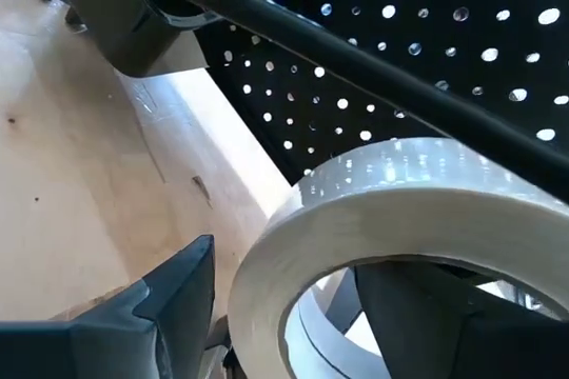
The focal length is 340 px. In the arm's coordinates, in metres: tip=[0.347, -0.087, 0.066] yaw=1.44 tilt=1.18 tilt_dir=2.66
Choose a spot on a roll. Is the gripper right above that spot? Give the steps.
Roll: at (407, 227)
Spot straight below the gripper: (288, 248)
Offset right in the picture ≈ -0.002 m
Offset up in the picture ≈ -0.012 m, after correcting for the viewing angle (in raw pixels, the point is above the landing spot)
Picture right, in the arm's axes = (cos(yaw), sin(yaw)) = (cos(1.44), sin(1.44)) = (0.130, 0.991)
Picture up, in the arm's axes = (-sin(yaw), cos(yaw)) = (-0.991, 0.130)
Move = offset right × picture right + offset up × picture up = -0.002 × (0.130, 0.991) + (-0.012) × (-0.991, 0.130) = (0.012, -0.004) m
Target = tip + move = (0.347, -0.087) + (0.012, -0.004) = (0.359, -0.091) m
Length of the move = √(0.012² + (-0.004)²) = 0.013 m
Lined up (within 0.02 m)? 0.013 < 0.02, so yes
